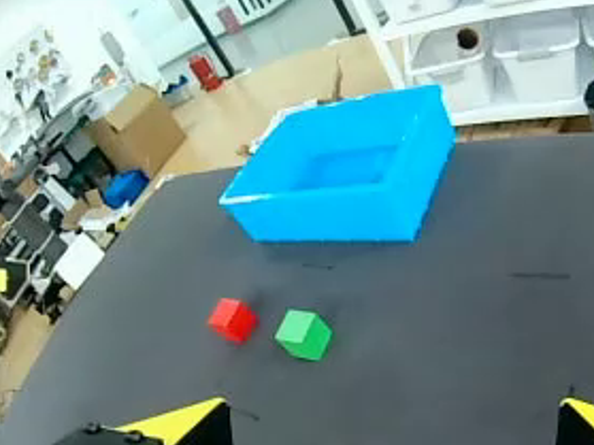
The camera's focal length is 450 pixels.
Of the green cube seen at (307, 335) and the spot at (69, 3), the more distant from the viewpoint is the spot at (69, 3).
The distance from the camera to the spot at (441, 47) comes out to 62.6 inches.
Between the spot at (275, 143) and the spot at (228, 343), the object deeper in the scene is the spot at (275, 143).
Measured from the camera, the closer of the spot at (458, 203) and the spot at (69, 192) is the spot at (458, 203).
